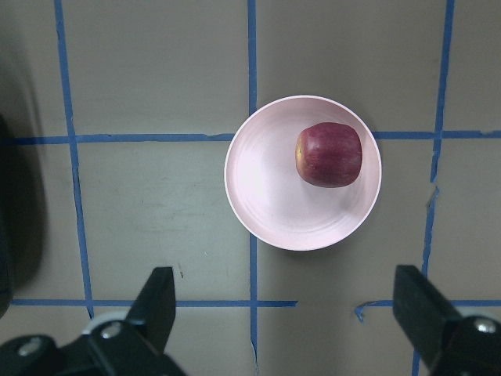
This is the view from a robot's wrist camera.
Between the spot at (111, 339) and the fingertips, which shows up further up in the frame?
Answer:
the fingertips
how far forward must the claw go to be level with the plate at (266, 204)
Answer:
32.2 centimetres
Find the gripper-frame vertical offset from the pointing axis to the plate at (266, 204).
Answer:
down: 5.2 centimetres
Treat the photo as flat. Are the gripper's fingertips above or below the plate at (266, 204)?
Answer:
below
